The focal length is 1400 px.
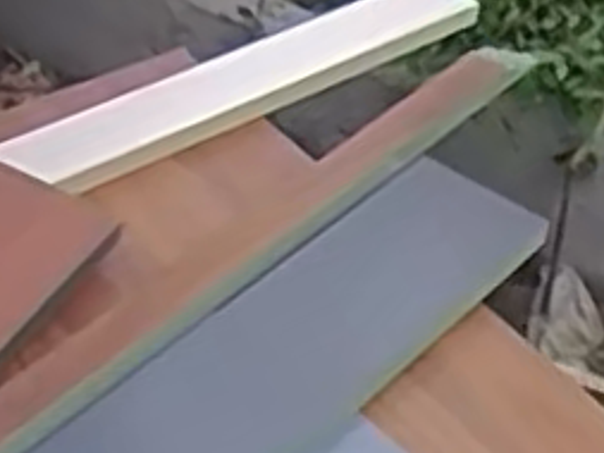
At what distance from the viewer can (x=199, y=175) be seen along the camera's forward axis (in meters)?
0.87

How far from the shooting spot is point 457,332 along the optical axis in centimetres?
77.1

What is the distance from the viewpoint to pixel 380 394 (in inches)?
28.37

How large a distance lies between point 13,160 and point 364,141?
0.702 feet

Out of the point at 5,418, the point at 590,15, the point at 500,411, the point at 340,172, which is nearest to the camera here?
the point at 5,418

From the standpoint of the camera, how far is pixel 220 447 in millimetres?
670

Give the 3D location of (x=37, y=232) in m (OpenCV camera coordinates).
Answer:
(-0.149, 0.003, 0.779)

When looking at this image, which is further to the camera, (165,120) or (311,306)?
(165,120)

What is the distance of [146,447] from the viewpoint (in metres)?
0.66

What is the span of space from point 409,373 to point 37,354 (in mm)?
195

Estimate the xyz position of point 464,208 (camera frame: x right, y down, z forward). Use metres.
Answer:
(0.094, -0.010, 0.827)

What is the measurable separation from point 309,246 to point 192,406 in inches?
5.69

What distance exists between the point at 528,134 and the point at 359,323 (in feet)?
3.91

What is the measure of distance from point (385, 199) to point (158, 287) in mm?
155

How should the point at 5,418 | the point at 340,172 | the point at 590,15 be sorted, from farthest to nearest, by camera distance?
1. the point at 590,15
2. the point at 340,172
3. the point at 5,418

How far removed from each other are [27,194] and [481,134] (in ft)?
3.79

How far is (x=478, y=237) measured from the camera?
81.2 centimetres

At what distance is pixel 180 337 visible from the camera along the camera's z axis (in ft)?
2.31

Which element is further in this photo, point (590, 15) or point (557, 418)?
point (590, 15)

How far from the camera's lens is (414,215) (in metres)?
0.82

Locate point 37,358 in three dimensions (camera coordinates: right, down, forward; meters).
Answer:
(-0.135, 0.067, 0.704)

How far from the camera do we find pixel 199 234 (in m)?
0.80
